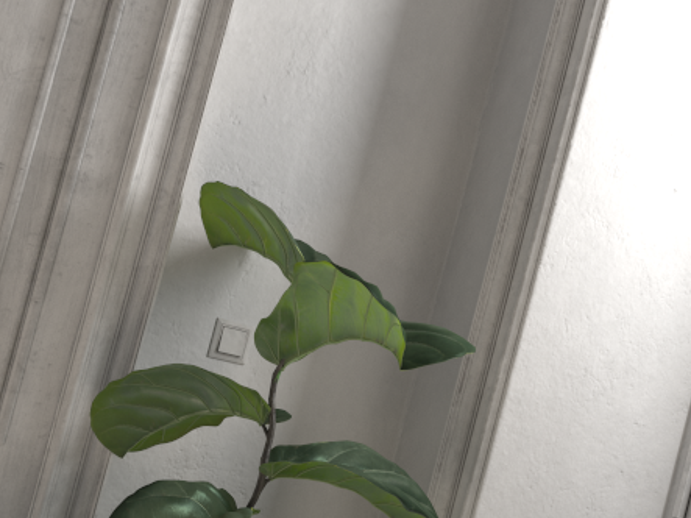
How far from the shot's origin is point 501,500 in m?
2.67

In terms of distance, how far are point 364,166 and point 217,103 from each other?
0.34 metres

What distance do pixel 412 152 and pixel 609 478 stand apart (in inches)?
31.4

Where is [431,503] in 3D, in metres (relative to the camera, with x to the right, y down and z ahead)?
(0.16, 0.46, 2.59)

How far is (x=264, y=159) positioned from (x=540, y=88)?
570 millimetres

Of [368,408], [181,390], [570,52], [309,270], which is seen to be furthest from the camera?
[368,408]

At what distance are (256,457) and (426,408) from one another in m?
0.37

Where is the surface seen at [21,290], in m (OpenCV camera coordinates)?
(-0.61, 0.06, 2.70)

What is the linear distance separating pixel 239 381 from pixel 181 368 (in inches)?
12.7

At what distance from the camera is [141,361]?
107 inches

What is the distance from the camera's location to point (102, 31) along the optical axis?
2.73 metres

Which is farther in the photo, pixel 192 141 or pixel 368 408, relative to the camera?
pixel 368 408

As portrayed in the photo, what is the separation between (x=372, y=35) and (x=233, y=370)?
2.44 feet

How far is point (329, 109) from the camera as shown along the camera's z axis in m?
2.86

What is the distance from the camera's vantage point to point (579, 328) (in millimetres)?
2717

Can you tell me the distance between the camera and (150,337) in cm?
273

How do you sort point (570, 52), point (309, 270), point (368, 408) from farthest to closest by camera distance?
point (368, 408) → point (570, 52) → point (309, 270)

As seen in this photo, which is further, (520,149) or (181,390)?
(520,149)

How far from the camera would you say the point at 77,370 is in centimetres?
267

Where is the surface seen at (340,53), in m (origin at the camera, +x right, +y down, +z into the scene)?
(-0.01, -0.42, 2.86)

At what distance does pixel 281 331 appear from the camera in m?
2.44

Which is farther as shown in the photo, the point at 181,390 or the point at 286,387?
the point at 286,387

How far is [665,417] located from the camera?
2.83 metres
